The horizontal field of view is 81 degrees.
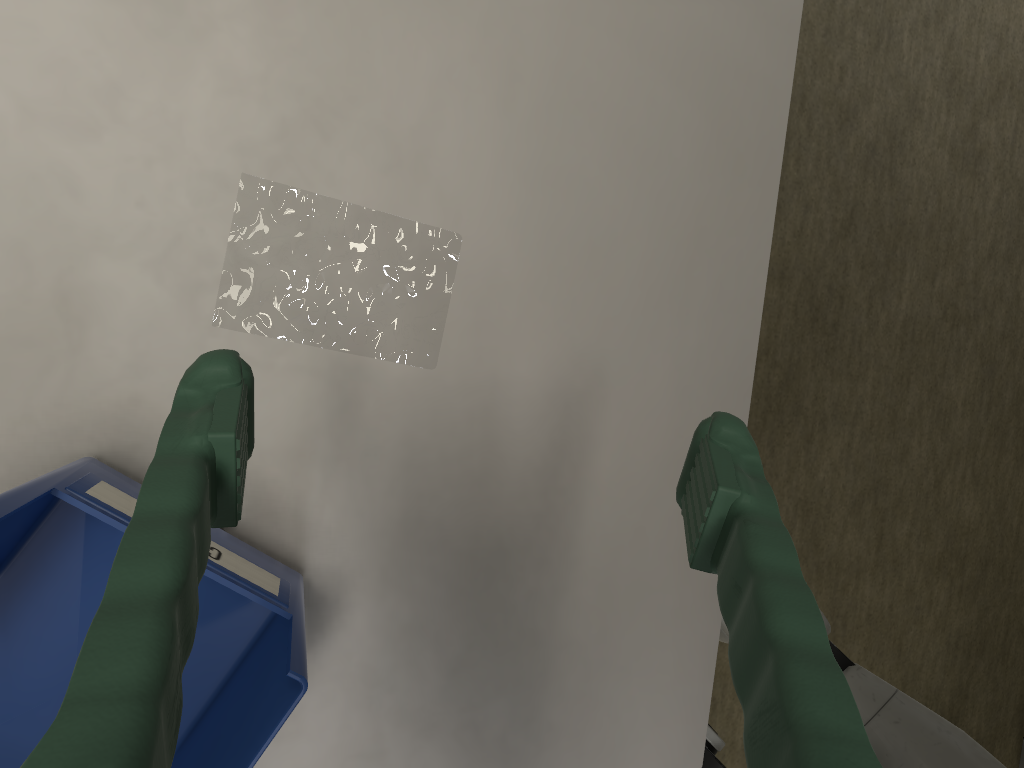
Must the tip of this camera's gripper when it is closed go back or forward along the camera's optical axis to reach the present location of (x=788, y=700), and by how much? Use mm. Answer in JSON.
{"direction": "back", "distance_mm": 84}

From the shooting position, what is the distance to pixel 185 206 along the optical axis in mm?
341

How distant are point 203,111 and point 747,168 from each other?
1.231 feet

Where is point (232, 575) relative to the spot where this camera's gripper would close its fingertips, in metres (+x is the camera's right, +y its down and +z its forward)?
(-0.133, 0.084, 0.129)

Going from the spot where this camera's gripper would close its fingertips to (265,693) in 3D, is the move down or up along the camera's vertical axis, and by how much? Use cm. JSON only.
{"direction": "down", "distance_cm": 13.9}

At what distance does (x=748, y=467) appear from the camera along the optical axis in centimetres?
15.9

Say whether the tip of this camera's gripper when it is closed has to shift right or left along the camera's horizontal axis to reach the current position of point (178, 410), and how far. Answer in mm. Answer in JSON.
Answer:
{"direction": "left", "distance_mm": 68}

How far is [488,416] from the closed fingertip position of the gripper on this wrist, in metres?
0.232

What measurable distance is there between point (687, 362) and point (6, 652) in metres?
0.461

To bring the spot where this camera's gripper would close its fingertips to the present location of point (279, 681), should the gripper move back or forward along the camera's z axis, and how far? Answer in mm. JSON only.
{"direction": "forward", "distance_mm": 112}

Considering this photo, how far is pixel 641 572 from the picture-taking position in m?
0.456

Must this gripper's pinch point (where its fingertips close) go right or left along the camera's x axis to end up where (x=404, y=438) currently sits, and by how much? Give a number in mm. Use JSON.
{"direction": "left", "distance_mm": 61}

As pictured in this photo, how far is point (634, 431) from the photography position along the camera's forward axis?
44.4 cm

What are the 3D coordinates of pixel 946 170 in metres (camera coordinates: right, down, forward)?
(1.103, -0.542, 1.512)

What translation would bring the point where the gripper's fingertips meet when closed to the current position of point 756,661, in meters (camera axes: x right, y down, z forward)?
(0.054, 0.037, -0.068)

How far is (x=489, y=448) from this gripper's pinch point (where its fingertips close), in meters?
0.236

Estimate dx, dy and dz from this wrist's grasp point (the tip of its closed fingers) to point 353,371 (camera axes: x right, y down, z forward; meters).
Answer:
(-0.091, -0.022, 0.201)

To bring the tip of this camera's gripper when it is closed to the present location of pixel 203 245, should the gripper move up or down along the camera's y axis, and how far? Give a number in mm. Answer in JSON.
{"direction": "up", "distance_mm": 94}

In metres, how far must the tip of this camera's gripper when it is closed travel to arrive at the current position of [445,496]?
0.238

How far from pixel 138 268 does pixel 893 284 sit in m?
1.647
